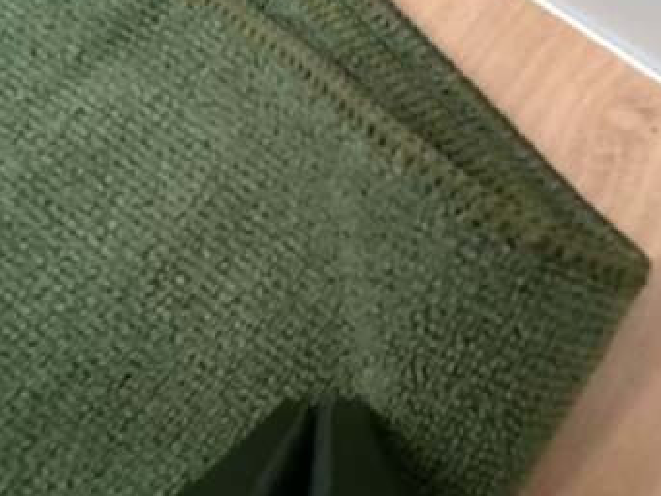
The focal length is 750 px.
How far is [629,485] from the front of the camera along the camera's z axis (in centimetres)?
11.6

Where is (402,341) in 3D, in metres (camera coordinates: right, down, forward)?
(0.011, 0.014, 0.113)

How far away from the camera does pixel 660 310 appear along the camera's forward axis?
12.1 cm

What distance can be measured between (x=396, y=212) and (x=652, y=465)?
0.057 meters

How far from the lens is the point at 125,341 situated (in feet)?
0.413

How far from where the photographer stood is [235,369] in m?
0.121

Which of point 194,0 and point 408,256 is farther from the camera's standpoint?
point 194,0

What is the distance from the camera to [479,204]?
0.376 feet

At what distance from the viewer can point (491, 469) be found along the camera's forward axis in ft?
0.360

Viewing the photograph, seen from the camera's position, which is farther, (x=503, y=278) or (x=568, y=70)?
(x=568, y=70)

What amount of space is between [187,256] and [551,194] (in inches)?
2.50

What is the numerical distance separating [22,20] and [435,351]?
0.322 ft

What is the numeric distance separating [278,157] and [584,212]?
0.177 ft

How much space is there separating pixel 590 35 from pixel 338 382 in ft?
0.261

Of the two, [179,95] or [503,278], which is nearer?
[503,278]

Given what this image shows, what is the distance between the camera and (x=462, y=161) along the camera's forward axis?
0.407 feet

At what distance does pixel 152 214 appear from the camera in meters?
0.130

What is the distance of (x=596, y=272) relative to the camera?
11.0cm

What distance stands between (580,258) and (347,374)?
0.040 m

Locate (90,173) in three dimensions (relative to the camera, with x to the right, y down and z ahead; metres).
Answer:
(-0.041, -0.013, 0.134)

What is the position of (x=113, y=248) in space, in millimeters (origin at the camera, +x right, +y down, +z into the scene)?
(-36, 0, 130)
